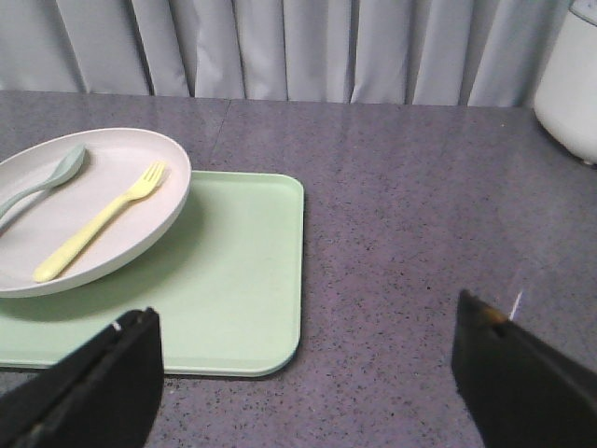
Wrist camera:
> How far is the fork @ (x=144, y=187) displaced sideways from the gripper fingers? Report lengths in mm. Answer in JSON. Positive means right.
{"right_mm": -165}
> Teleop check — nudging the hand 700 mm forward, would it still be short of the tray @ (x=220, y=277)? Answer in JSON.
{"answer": false}
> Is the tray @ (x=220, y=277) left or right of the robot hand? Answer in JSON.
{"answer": "left"}
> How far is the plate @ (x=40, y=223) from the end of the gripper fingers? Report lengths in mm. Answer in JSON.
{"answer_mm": 432}
